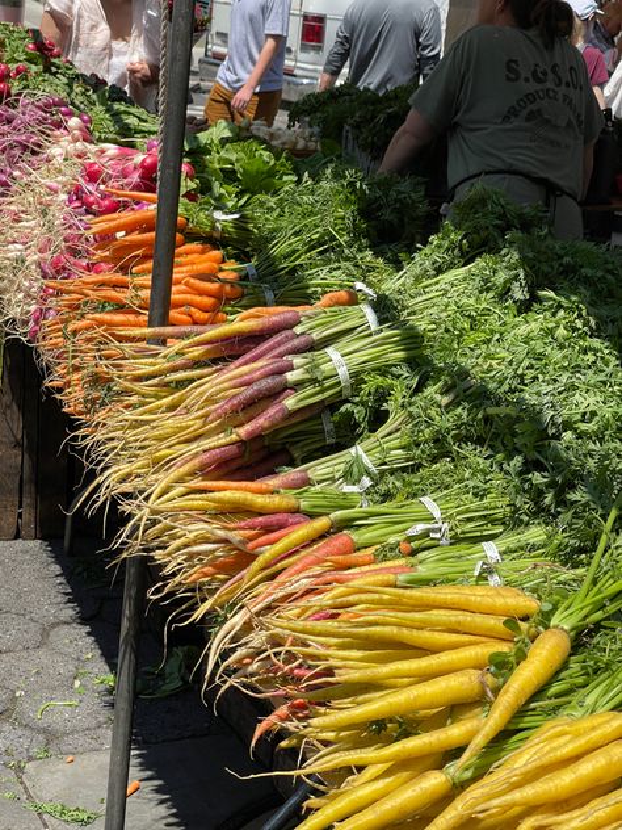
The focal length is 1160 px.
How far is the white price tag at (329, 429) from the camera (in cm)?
272.7
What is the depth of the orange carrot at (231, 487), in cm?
253.1
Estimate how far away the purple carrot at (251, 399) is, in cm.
266.6
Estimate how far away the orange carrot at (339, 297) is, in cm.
306.6
